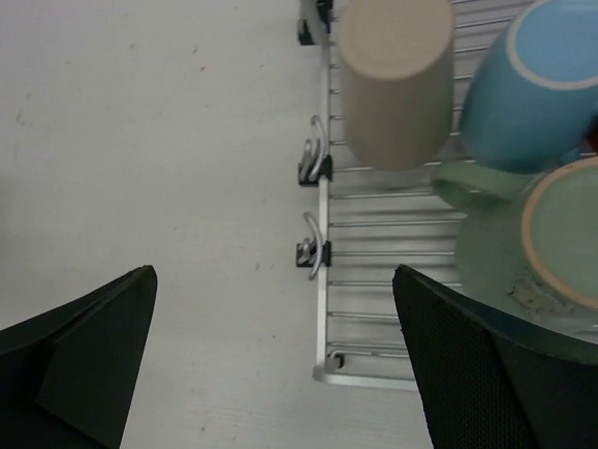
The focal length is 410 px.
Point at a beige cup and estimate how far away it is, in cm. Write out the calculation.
Location: (397, 25)
Edge pixels: (341, 73), (452, 73)
Size in the image = 452 - 341 = 111 px
True size ≈ 6.1 cm
Depth = focal length · true size / size in the image = 410 · 6.1 / 111 = 22.5 cm
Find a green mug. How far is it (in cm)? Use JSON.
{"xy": [528, 237], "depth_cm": 19.2}
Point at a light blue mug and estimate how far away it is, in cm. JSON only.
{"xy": [530, 110], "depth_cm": 22.3}
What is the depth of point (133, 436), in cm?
40.0
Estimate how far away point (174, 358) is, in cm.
40.2
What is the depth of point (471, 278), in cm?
27.7
